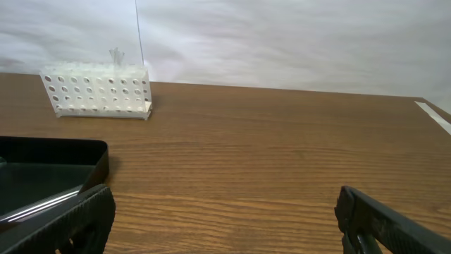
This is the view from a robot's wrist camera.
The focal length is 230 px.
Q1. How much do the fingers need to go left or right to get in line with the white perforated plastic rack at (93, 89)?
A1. Looks like 255 mm to the left.

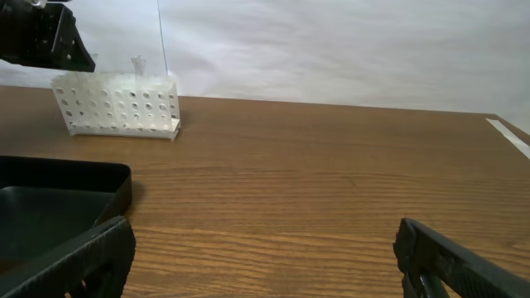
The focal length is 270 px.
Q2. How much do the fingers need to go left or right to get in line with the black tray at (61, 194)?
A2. Looks like 258 mm to the left.

